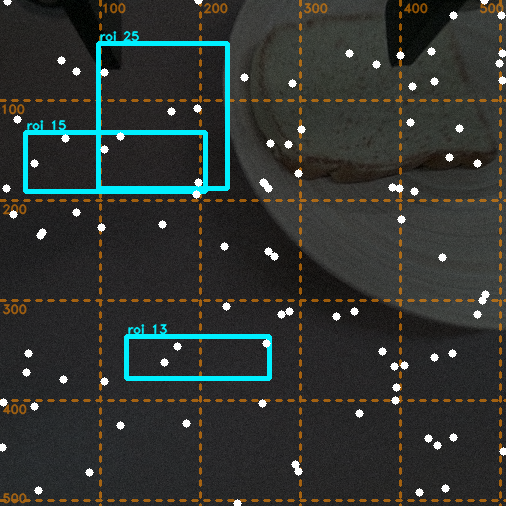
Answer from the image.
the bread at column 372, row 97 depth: 26.8 centimetres
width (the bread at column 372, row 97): 13.1 centimetres
